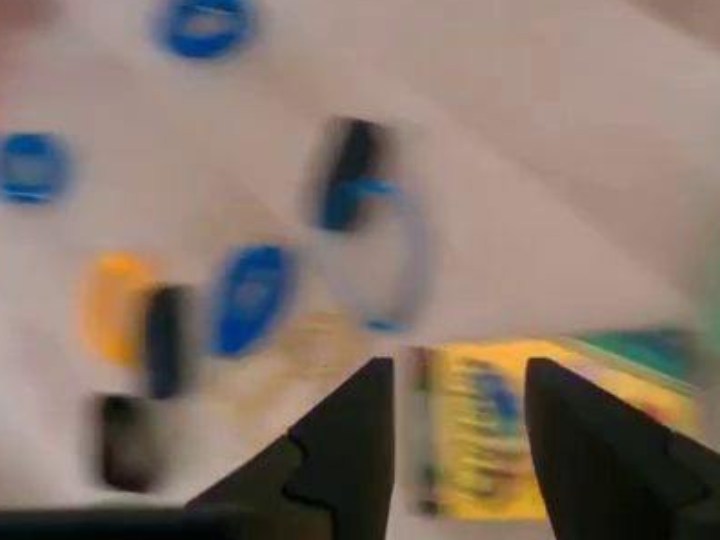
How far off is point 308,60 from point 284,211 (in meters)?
0.09

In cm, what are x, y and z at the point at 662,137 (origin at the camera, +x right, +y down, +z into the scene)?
(13.2, -5.8, 24.7)

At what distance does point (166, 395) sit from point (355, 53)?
0.20 m

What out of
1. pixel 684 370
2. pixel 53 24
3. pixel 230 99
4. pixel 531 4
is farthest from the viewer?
pixel 53 24

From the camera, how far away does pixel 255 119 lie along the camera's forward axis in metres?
0.33

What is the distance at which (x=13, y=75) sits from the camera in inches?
16.44

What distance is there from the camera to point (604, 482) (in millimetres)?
70

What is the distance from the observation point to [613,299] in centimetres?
24.0

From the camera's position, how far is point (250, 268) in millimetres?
305

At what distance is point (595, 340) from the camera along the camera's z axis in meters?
0.24

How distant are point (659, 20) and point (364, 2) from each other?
15.1cm

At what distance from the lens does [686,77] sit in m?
0.25

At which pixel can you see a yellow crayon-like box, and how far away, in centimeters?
(473, 437), 24.1 centimeters

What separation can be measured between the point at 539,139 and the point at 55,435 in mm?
300

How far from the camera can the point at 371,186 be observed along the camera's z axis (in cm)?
28.8

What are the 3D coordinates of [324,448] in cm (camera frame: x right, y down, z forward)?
(-0.4, 2.1, 6.9)

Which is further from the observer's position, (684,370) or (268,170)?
(268,170)
